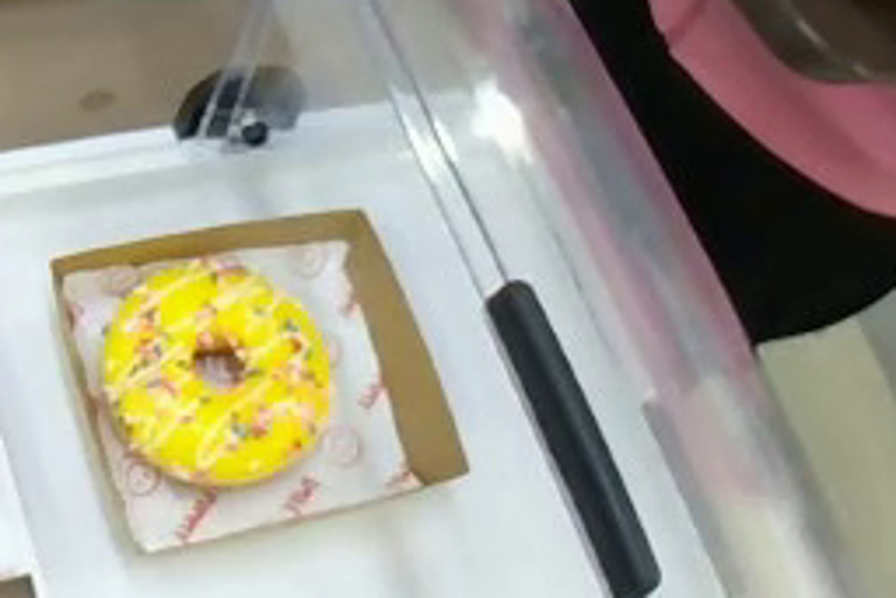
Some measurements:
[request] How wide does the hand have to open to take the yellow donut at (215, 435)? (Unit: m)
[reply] 0.092 m.
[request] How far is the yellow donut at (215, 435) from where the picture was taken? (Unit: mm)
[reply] 484 mm.
